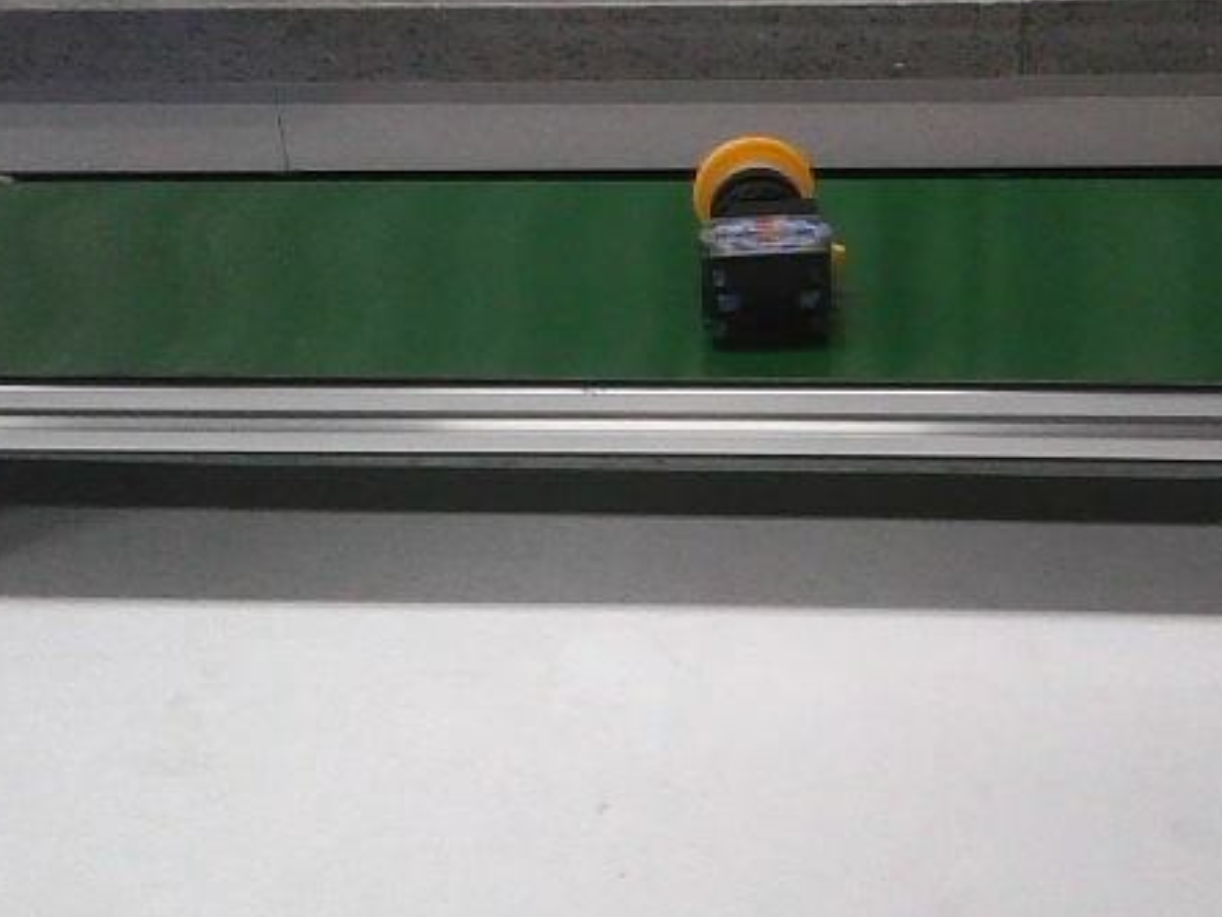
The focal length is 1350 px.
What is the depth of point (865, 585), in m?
0.39
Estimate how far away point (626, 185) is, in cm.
48.3
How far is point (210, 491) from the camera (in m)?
0.44
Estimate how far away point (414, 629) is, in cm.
37.2
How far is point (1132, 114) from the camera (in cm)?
67.6
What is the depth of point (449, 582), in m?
0.39
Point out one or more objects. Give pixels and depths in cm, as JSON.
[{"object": "aluminium conveyor front rail", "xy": [370, 425], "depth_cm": 36.9}, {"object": "green conveyor belt", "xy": [370, 282], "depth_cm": 41.9}]
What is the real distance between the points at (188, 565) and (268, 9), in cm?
35.0
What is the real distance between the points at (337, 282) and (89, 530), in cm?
10.7
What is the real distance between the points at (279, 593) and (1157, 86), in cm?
47.3
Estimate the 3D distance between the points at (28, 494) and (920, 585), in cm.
28.8
